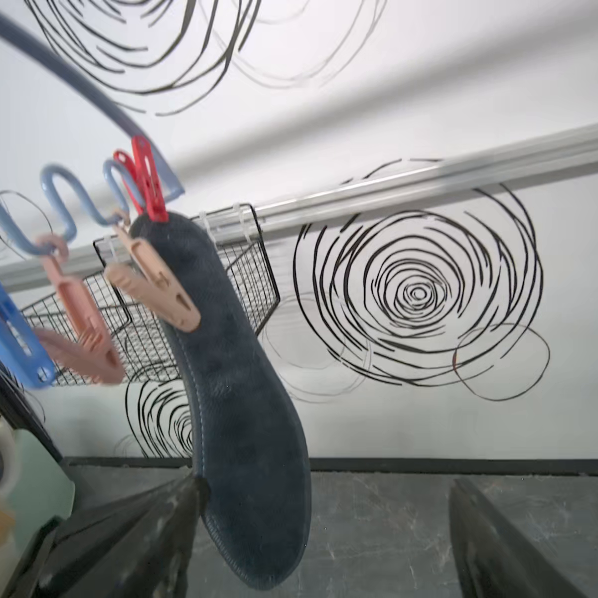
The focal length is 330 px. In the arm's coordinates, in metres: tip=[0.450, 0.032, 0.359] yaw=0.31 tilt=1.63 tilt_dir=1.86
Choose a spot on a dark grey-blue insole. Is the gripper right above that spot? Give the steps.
Dark grey-blue insole: at (249, 457)
Where the gripper would land: below the picture
Gap right in the picture ≈ -0.075 m
Gap up in the picture ≈ 0.097 m
Picture right, in the arm's axes = (cos(yaw), sin(yaw)) = (cos(0.31), sin(0.31)) = (0.952, 0.305)
Picture up, in the arm's axes = (-sin(yaw), cos(yaw)) = (-0.305, 0.952)
Move = gap right × picture right + gap up × picture up = -0.075 × (0.952, 0.305) + 0.097 × (-0.305, 0.952) = (-0.101, 0.069) m
New position = tip + move = (0.450, 0.032) + (-0.101, 0.069) = (0.349, 0.101) m
Length of the move = √((-0.101)² + 0.069²) = 0.122 m
Lined up (within 0.02 m)? 0.122 ≥ 0.02, so no
